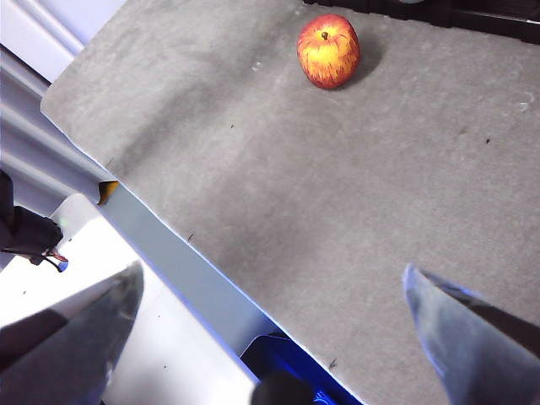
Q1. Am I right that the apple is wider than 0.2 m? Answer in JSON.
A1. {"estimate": false}

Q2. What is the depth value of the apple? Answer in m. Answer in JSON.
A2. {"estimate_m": 0.407}

